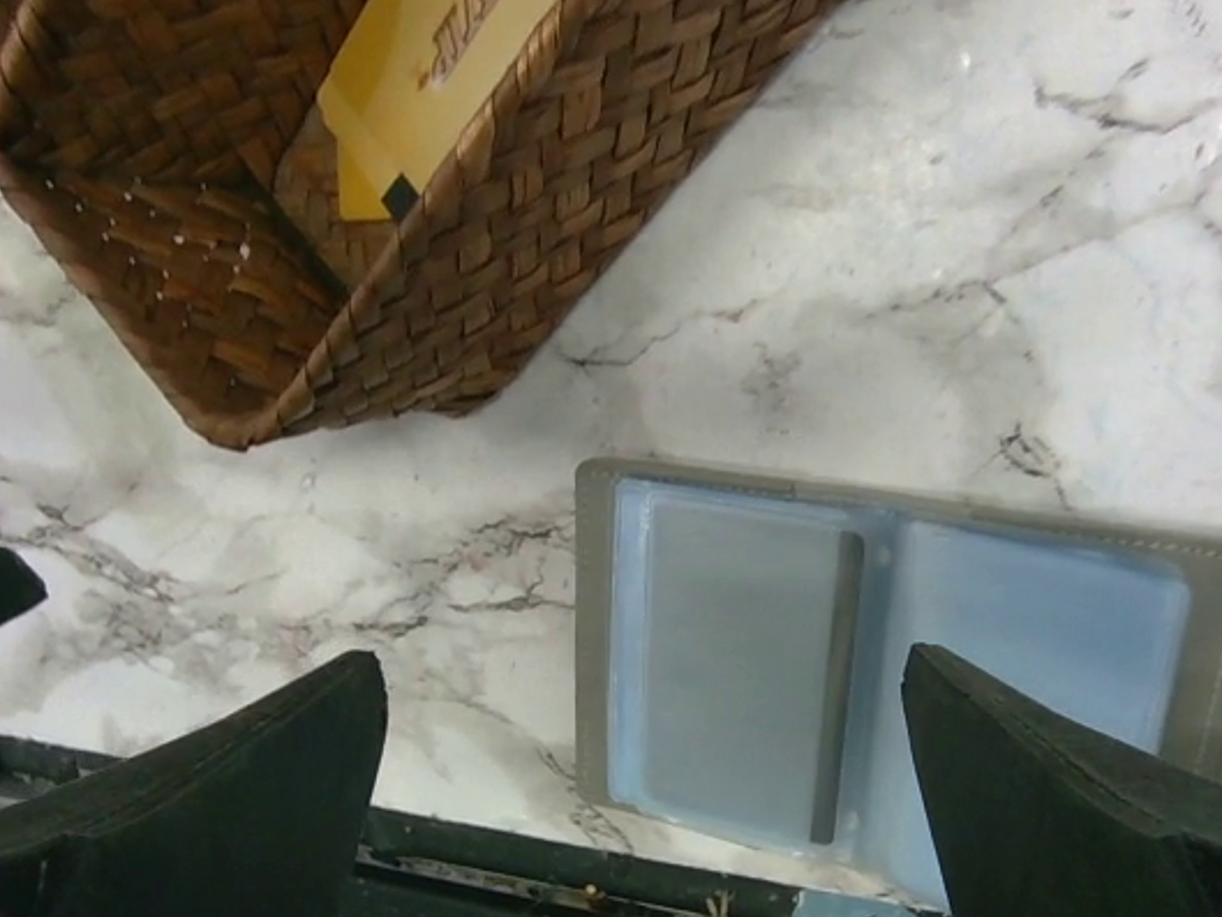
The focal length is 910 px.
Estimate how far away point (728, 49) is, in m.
0.174
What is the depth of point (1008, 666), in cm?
19.9
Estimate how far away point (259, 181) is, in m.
0.252
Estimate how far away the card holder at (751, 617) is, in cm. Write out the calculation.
True size ≈ 9.5 cm
Opposite edges: (872, 869), (923, 499)
Size in pixels = √((923 − 872)² + (869 − 499)²) = 373 px
Depth = focal length × true size / size in pixels = 910 × 9.5 / 373 = 23.2 cm
